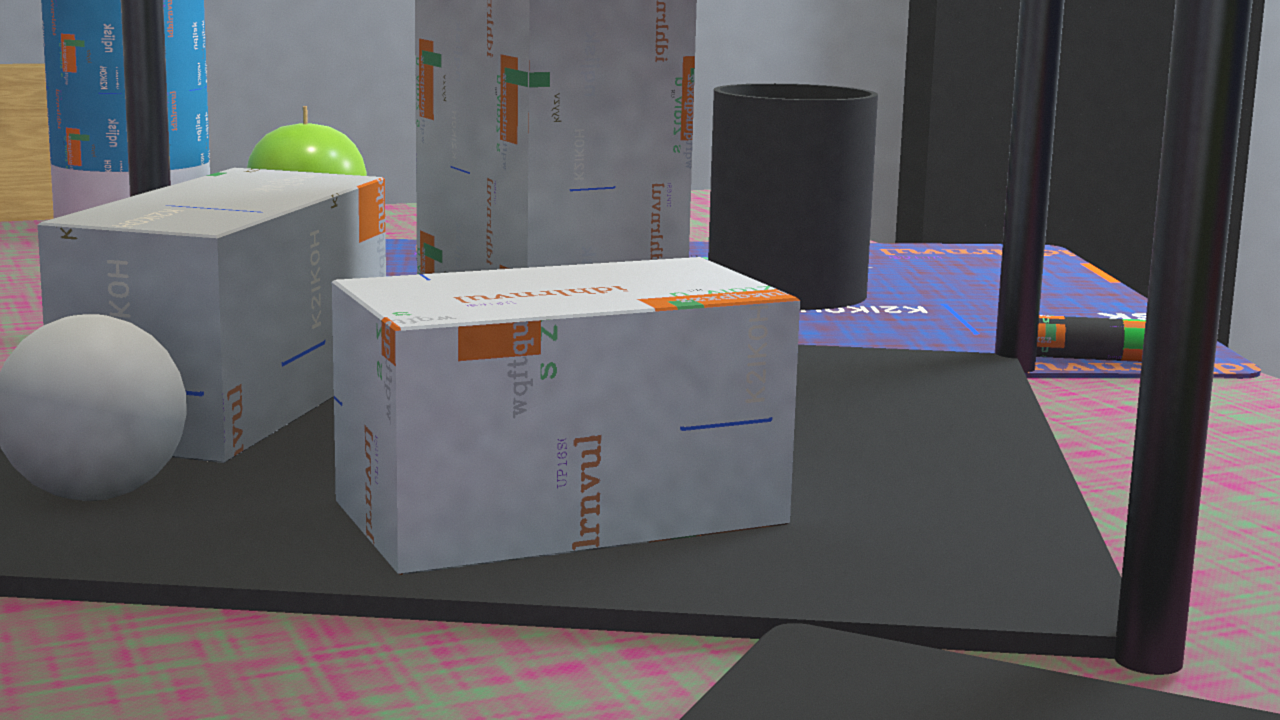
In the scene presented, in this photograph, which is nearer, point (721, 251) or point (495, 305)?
point (495, 305)

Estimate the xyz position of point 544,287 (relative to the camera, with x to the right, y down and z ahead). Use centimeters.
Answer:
(-2.8, -2.2, 53.6)

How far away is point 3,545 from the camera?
20.27 inches

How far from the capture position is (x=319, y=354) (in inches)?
25.91

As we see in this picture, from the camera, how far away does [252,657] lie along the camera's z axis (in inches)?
18.27

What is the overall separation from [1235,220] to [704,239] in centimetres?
237.0

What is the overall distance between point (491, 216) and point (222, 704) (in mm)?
240

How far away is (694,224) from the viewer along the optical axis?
1.108m

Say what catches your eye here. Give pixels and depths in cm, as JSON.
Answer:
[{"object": "battery", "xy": [1090, 338], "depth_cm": 77.5}, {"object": "mug", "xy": [794, 188], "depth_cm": 85.3}]

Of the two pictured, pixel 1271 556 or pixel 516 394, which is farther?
pixel 1271 556

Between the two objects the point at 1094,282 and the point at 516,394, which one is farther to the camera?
the point at 1094,282

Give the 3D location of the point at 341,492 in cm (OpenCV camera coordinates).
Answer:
(-9.1, 4.0, 55.0)

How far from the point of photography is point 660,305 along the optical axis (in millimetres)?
516

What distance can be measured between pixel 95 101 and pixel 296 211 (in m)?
0.407

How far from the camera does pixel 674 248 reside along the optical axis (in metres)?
0.635

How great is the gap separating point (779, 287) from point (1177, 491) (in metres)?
0.427

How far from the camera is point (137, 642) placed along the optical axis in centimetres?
47.2

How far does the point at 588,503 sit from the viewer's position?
51.7 centimetres
